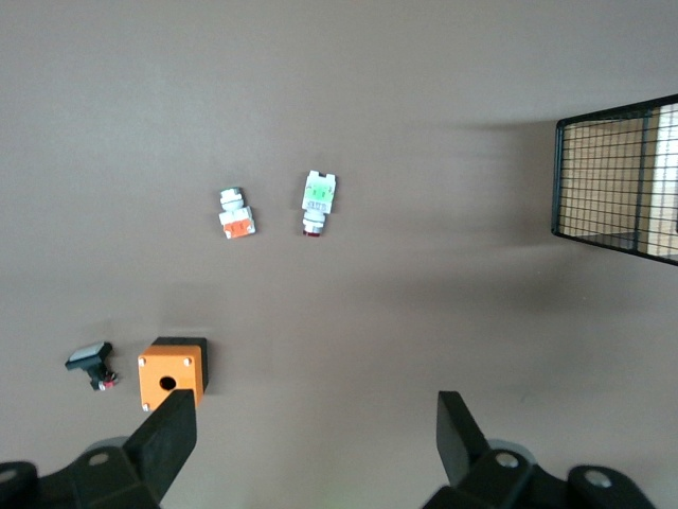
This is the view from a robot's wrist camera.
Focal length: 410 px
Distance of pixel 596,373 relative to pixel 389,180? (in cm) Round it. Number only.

45

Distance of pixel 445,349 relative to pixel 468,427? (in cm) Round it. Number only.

51

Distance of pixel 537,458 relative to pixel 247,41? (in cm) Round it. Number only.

75

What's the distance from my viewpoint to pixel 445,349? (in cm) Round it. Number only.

61

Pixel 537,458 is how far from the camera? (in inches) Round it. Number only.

26

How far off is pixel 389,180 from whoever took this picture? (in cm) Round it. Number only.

56

